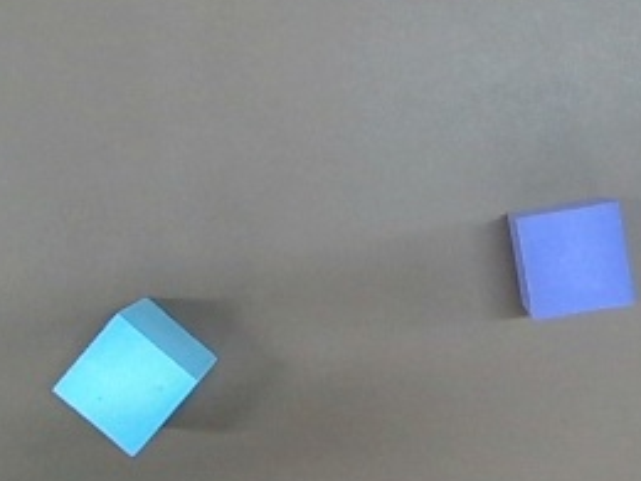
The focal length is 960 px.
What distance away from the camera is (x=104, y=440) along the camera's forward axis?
2.071ft

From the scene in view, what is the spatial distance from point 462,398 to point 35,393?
0.890 feet

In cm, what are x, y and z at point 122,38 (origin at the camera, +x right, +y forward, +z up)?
(-12.2, 60.6, 12.6)

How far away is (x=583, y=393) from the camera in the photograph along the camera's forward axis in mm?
598

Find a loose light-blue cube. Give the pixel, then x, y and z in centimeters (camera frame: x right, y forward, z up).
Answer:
[131,376], at (-10.6, 56.3, -7.7)

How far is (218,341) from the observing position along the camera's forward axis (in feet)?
2.028

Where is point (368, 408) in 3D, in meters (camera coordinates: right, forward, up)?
(0.032, 0.613, -0.106)

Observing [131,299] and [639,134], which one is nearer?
[639,134]

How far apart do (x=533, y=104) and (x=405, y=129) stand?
3.21 inches

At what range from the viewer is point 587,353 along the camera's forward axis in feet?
1.952

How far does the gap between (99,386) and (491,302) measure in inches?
9.43

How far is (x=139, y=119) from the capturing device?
610 mm

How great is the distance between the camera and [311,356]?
61.3 centimetres

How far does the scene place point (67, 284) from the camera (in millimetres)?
624

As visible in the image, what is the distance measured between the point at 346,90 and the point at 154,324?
0.184m

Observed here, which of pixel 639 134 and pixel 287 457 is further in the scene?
pixel 287 457

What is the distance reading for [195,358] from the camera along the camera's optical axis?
58.4cm
